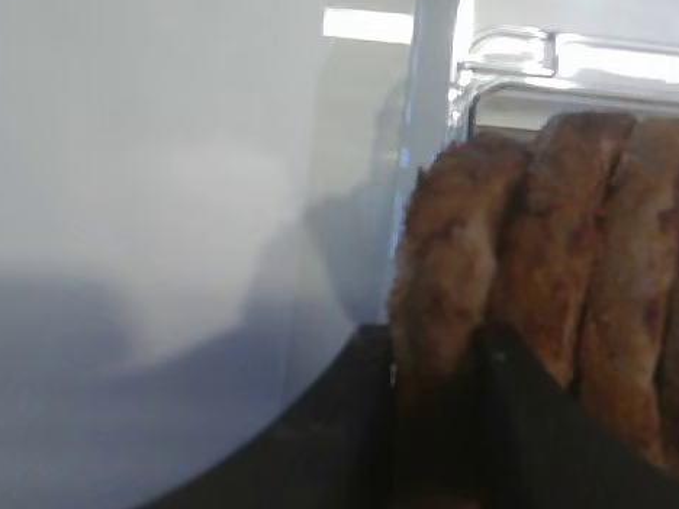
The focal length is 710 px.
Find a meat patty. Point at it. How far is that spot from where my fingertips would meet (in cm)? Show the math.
Where the fingertips would meet: pixel (435, 378), depth ≈ 12.2 cm
Meat patty: pixel (642, 226), depth ≈ 13.4 cm
Ahead = object depth - fingertip depth = 13.4 - 12.2 = 1.2 cm
Right of the fingertips ≈ 3.9 cm
Down from the fingertips ≈ -2.6 cm
Distance = √(ahead² + right² + down²) = √(1.2² + 3.9² + (-2.6)²) = 4.8 cm
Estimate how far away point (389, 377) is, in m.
0.104
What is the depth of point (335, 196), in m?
0.194
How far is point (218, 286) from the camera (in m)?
0.191
